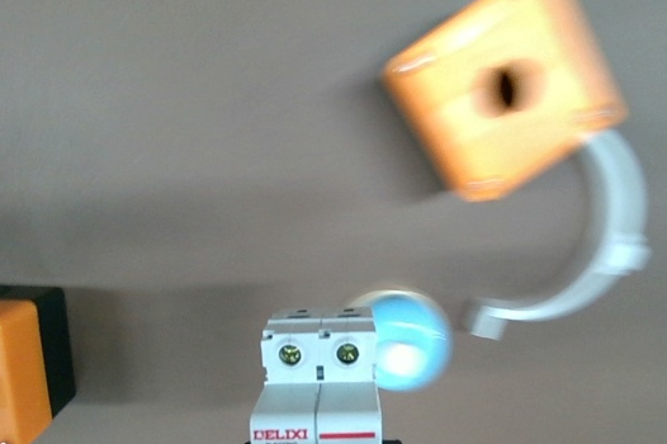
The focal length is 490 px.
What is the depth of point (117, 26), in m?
0.256
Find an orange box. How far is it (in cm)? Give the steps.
Position in the image: (501, 91)
Edge pixels: (462, 12), (556, 160)
Apparent size = √((556 − 462)² + (160 − 12)²) = 175 px
Actual size ≈ 7.8 cm
Distance = focal length × actual size ÷ apparent size = 490 × 7.8 ÷ 175 = 21.8 cm
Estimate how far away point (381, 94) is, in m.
0.271
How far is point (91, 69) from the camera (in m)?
0.261
